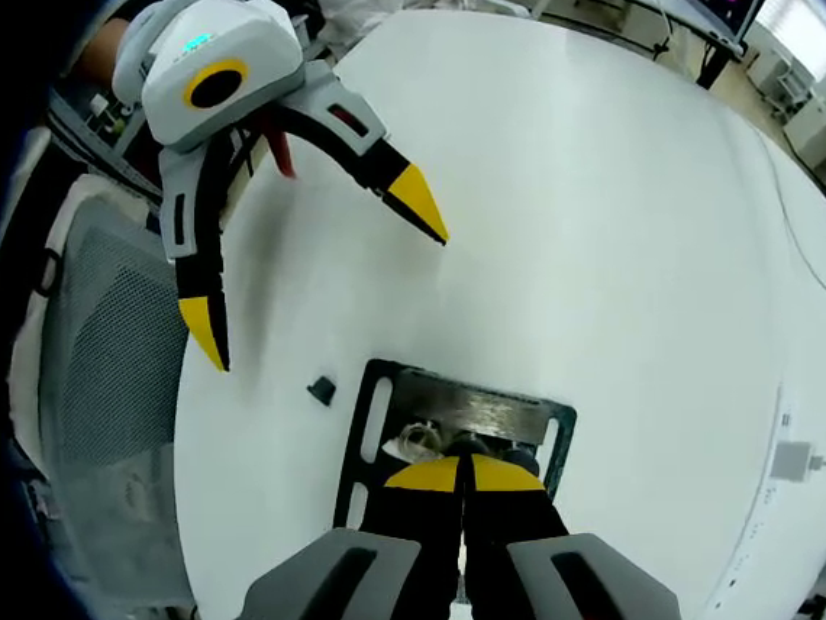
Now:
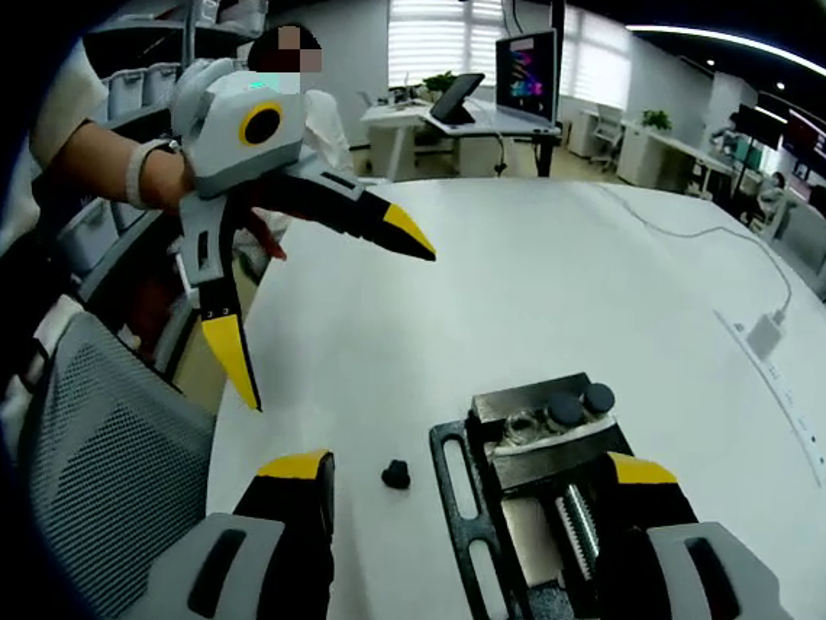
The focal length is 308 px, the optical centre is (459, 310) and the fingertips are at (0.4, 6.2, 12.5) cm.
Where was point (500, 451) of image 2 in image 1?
[390, 450]
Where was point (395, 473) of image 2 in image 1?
[318, 391]
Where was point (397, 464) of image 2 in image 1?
[324, 383]
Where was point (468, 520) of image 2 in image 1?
[364, 462]
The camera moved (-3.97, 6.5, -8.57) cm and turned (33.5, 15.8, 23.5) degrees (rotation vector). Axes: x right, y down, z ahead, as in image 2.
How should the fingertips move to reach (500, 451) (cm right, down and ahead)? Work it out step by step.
Match in image 1: (390, 450)
Lens distortion: small
Without the rotation = (390, 450) rotated by (-33.5, -15.8, -23.5) degrees = (380, 918)
Parallax in y = 918 - 451 = 467 px
Pixels from centre = 918 - 310 = 608 px
Depth = (focal length · move down - pixels from centre · move ahead) / parallax = (308 · 6.5 - 608 · (-8.57)) / 467 = (2002 - (-5210.56)) / 467 = 7212.56 / 467 = 15.4 cm
Right of the camera ≈ 2.2 cm
Down from the camera ≈ 7.6 cm
From the fingertips = (right, down, depth) - fingertips = (2.2, 7.6, 15.4) - (0.4, 6.2, 12.5) = (1.8, 1.4, 2.9) cm
Between the fingers? no
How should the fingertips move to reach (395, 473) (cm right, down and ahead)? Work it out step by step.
Match in image 1: (318, 391)
Lens distortion: significant, but it mostly cancels in the depth
Without the rotation = (318, 391) rotated by (-33.5, -15.8, -23.5) degrees = (204, 864)
Parallax in y = 864 - 473 = 391 px
Pixels from centre = 864 - 310 = 554 px
Depth = (focal length · move down - pixels from centre · move ahead) / parallax = (308 · 6.5 - 554 · (-8.57)) / 391 = (2002 - (-4747.78)) / 391 = 6749.78 / 391 = 17.3 cm
Right of the camera ≈ -4.0 cm
Down from the camera ≈ 10.3 cm
From the fingertips = (right, down, depth) - fingertips = (-4.0, 10.3, 17.3) - (0.4, 6.2, 12.5) = (-4.4, 4.1, 4.8) cm
Between the fingers? no
